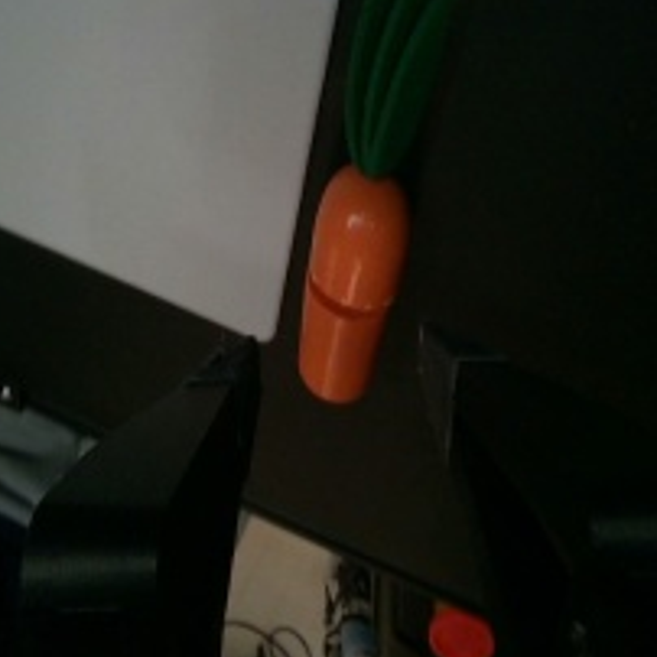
How much distance separates the camera from pixel (570, 284)?
237mm

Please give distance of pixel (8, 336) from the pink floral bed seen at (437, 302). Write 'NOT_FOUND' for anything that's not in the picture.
NOT_FOUND

Do you see a white mat anywhere? Answer yes or no.
yes

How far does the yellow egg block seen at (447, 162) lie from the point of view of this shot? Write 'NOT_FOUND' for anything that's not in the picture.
NOT_FOUND

